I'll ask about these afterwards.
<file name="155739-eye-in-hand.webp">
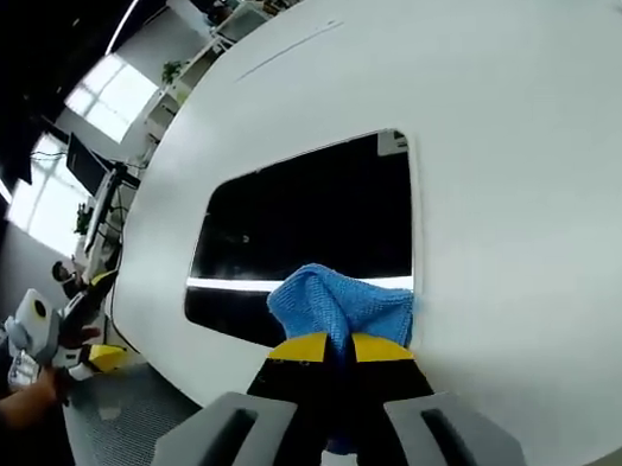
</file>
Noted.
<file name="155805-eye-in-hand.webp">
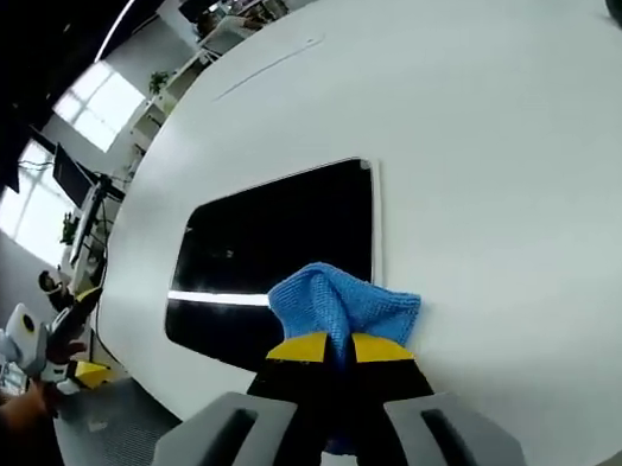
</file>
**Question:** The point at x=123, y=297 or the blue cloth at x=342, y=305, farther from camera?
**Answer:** point at x=123, y=297

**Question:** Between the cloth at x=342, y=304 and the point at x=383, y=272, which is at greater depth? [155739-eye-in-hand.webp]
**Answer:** point at x=383, y=272

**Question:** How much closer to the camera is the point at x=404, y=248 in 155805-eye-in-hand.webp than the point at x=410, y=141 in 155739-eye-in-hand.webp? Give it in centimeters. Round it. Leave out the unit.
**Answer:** 2

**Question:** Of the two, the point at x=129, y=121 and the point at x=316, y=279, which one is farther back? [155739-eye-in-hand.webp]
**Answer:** point at x=129, y=121

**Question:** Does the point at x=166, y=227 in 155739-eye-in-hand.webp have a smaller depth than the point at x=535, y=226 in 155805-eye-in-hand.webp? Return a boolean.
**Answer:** false

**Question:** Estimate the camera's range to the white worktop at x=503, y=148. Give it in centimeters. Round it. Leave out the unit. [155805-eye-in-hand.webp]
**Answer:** 13

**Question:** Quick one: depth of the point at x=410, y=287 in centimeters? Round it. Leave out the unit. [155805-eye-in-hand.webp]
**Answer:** 13

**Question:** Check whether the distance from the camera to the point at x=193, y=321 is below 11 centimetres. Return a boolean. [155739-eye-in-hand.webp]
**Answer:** false

